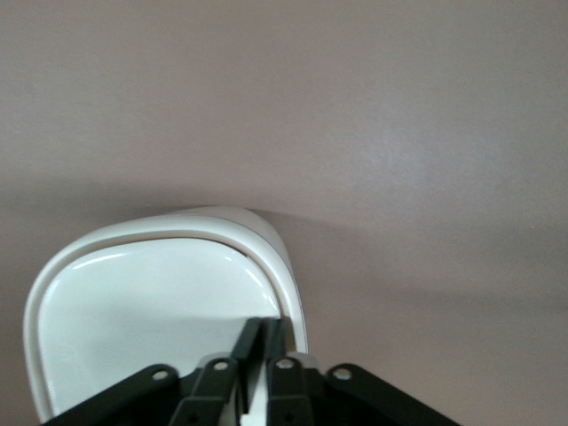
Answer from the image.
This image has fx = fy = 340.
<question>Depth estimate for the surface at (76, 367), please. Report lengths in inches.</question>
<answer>6.3 inches</answer>
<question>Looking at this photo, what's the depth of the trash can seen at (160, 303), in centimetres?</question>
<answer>15.2 centimetres</answer>
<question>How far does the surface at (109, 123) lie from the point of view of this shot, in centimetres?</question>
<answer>26.6 centimetres</answer>
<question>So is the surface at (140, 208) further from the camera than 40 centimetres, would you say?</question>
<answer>no</answer>
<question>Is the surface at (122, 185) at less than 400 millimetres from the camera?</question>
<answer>yes</answer>
